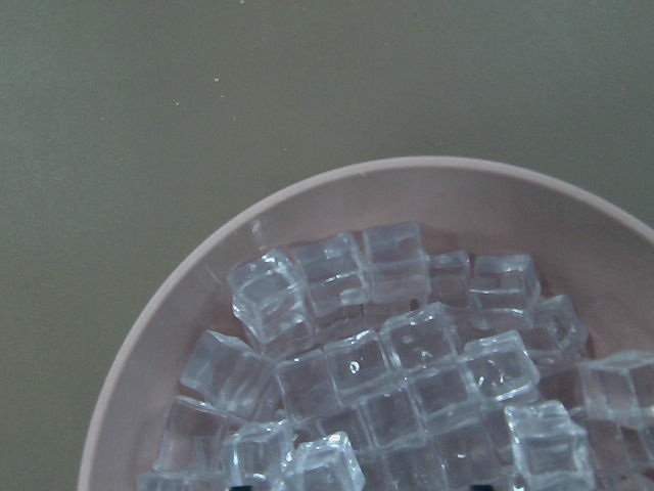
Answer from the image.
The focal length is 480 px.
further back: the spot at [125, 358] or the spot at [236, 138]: The spot at [236, 138]
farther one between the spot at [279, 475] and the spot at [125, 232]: The spot at [125, 232]
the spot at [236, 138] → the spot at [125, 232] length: 0.077 metres
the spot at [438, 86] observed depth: 0.253 metres
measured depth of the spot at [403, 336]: 0.177 metres
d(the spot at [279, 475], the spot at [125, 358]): 0.067 metres
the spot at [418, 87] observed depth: 0.254 metres
